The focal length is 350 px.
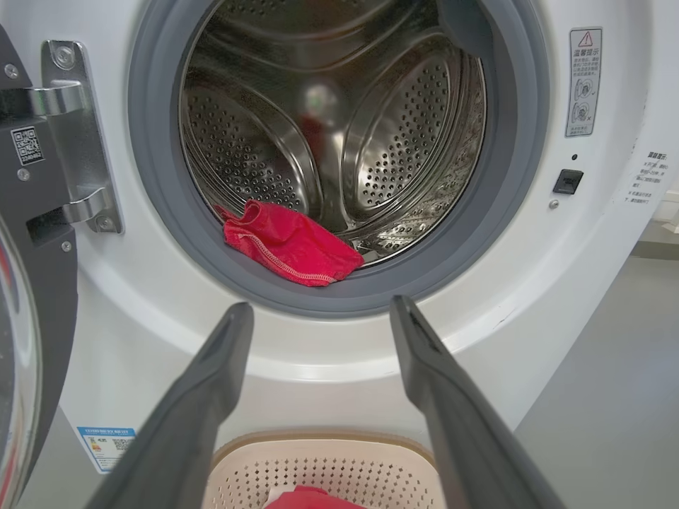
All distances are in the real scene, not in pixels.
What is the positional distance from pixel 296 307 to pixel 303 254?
2.50 inches

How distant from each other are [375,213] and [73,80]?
53.2cm

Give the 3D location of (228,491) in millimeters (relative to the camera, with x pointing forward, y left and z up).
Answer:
(402, 130, -279)

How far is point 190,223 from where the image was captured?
0.939 feet

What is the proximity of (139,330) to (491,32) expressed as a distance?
1.269 ft

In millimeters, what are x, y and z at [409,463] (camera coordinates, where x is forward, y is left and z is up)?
(421, -84, -252)

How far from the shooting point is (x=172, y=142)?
25.6 cm

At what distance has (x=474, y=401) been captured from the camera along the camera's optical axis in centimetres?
6.7

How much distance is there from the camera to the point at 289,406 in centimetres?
39.9

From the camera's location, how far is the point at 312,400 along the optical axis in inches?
15.66

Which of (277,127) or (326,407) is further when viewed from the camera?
(277,127)

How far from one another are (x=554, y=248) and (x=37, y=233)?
0.417 m

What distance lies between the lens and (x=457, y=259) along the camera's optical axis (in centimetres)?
33.7

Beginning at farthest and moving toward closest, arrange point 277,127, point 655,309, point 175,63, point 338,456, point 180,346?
point 655,309
point 277,127
point 338,456
point 180,346
point 175,63

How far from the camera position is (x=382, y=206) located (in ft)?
2.230

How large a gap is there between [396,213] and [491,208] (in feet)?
1.209

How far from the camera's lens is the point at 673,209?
4.214 ft

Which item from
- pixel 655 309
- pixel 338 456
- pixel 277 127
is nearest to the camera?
pixel 338 456

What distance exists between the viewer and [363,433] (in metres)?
0.421

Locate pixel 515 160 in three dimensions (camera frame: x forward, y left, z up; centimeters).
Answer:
(28.9, -14.6, 7.8)

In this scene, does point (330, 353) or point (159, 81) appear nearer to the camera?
point (159, 81)

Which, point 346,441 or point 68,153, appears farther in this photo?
point 346,441

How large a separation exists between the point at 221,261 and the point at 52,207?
13.3cm
